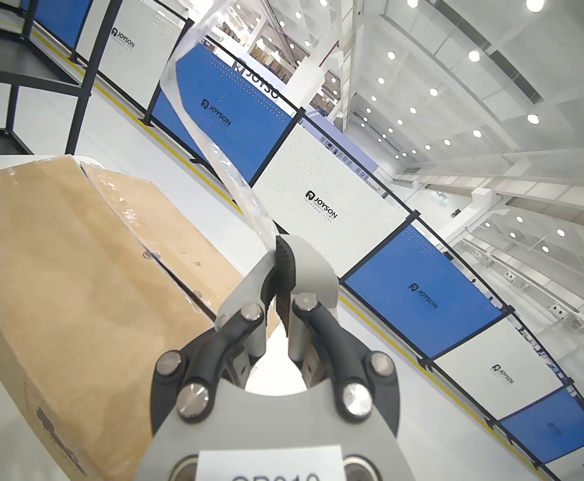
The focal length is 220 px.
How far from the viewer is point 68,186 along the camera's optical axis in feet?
0.700

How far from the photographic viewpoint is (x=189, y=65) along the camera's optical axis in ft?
7.306

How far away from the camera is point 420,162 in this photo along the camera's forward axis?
23.456ft

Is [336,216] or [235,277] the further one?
[336,216]

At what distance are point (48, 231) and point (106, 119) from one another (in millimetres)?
2595

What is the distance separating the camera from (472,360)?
2418 millimetres

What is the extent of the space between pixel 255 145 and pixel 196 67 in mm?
1061

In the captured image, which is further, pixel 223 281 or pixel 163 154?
pixel 163 154

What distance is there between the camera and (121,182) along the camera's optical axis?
287 mm

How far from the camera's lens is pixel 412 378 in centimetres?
212.6

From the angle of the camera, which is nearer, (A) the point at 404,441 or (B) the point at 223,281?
(B) the point at 223,281

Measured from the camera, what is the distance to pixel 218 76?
218.8 centimetres

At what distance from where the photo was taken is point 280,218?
8.220 ft

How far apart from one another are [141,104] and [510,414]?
5895 mm

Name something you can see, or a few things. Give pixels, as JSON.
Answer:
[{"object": "clear tape strip", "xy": [218, 155]}]

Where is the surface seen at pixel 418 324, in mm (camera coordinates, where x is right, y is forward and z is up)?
(1555, 2467, -856)

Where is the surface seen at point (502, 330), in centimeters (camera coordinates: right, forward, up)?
(238.8, 222.1, -85.5)

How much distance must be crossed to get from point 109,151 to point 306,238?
193.5cm
